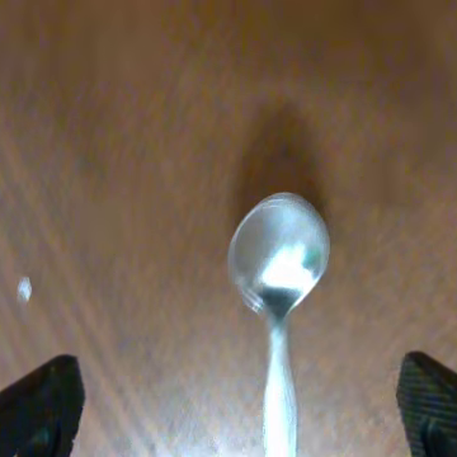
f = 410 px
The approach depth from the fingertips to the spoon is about 1.5 inches.
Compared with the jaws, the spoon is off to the right.
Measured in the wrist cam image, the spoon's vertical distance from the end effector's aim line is 0.6 inches up.
